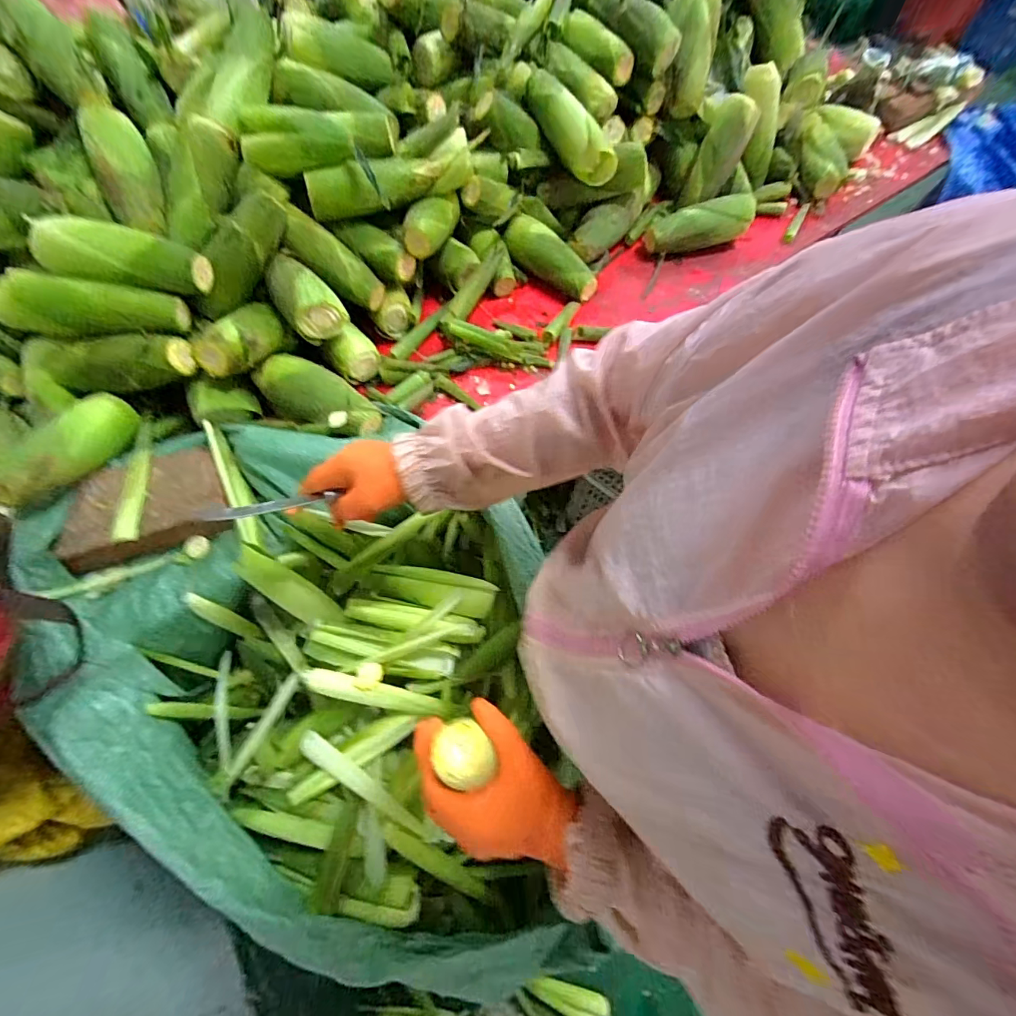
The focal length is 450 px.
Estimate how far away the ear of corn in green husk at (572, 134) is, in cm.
76.0
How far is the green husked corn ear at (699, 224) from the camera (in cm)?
85.1
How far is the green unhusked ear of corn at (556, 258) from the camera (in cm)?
80.5
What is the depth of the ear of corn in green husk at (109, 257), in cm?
58.1
